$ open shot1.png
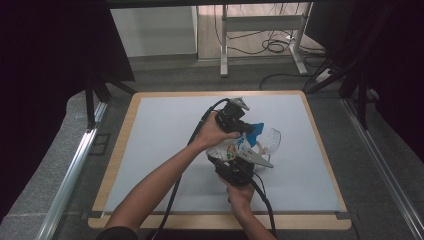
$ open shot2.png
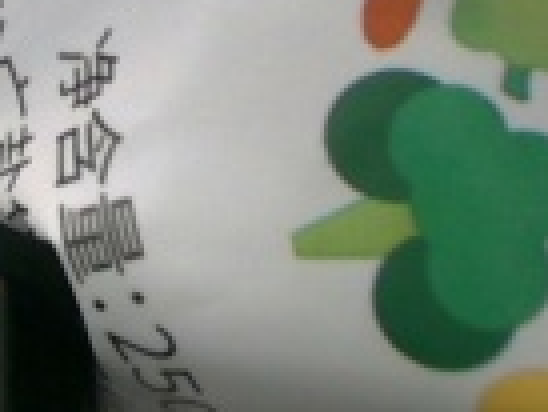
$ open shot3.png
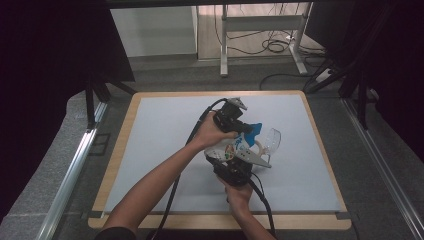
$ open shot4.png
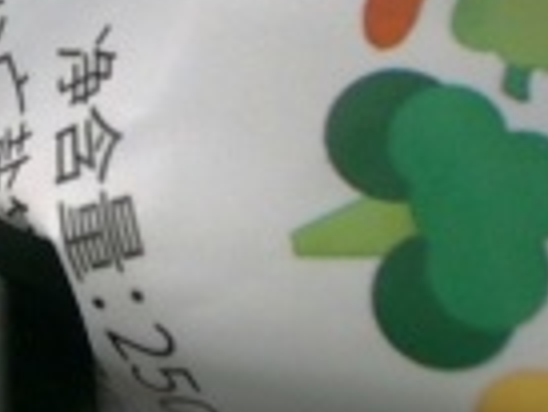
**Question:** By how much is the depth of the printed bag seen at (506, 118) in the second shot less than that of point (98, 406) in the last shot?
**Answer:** 2.1 centimeters

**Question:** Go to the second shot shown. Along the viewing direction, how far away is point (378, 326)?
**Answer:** ~6.8 centimeters

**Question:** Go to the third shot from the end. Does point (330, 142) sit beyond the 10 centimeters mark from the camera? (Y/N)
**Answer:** N

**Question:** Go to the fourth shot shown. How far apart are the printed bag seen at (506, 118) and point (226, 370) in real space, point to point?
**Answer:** ~2.9 centimeters

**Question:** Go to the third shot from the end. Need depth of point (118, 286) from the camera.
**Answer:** ~7.2 centimeters

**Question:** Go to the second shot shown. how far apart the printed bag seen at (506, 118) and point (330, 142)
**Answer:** ~1.3 centimeters

